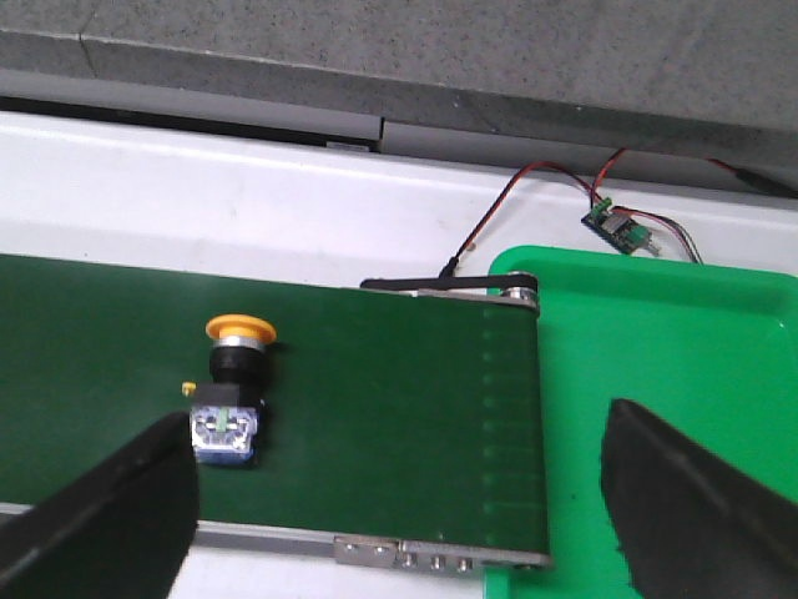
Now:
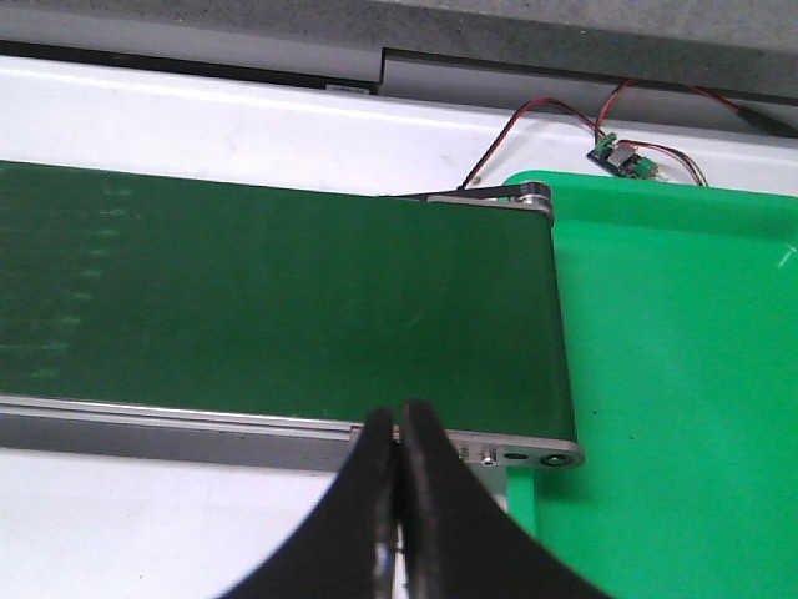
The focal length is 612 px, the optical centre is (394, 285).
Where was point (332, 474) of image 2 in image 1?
[319, 560]
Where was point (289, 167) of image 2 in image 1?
[288, 234]
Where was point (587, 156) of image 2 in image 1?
[582, 221]
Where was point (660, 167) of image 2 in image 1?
[653, 234]
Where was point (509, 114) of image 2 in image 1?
[508, 174]
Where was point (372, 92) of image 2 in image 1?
[372, 150]
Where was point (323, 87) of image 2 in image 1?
[324, 145]
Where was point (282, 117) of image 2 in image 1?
[282, 179]
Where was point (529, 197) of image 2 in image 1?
[516, 290]
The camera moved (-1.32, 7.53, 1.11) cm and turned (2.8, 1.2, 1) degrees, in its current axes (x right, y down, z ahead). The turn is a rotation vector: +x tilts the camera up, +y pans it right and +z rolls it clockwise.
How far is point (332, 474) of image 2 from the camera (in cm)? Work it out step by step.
Same point in image 1: (319, 560)
Lens distortion: small
Corrected for the turn = (319, 560) rotated by (-2.8, -1.2, -1) degrees = (309, 599)
Parallax in y = 599 − 474 = 125 px
Pixels from centre = 599 − 285 = 314 px
Depth = (focal length × move down − pixels from centre × move ahead) ÷ parallax = (612 × 7.53 − 314 × 1.11) ÷ 125 = (4608.36 − 348.54) ÷ 125 = 4259.82 ÷ 125 = 34.1 cm
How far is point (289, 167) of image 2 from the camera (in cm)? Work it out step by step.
Same point in image 1: (288, 234)
Lens distortion: small
Corrected for the turn = (288, 234) rotated by (-2.8, -1.2, -1) degrees = (274, 266)
Parallax in y = 266 − 167 = 99 px
Pixels from centre = 266 − 285 = -19 px
Depth = (focal length × move down − pixels from centre × move ahead) ÷ parallax = (612 × 7.53 − (-19) × 1.11) ÷ 99 = (4608.36 − (-21.09)) ÷ 99 = 4629.45 ÷ 99 = 46.8 cm
